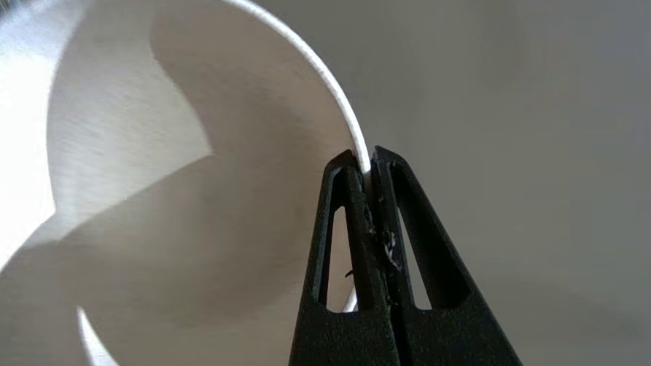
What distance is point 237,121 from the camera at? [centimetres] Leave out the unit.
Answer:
16.9
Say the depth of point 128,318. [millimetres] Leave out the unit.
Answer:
171
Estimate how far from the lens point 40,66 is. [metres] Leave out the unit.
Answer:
0.152
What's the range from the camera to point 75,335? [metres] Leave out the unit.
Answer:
0.163
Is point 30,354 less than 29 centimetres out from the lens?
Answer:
Yes.
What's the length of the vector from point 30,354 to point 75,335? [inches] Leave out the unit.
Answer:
0.5
